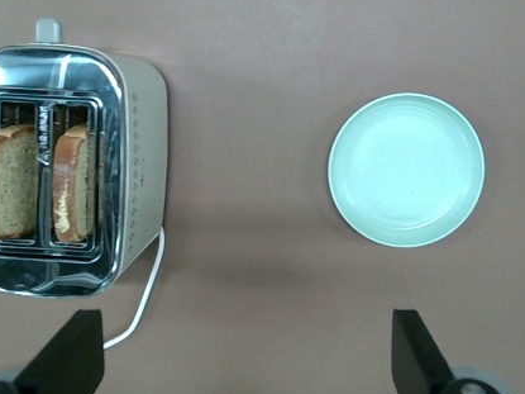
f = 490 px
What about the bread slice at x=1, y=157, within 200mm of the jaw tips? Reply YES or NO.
NO
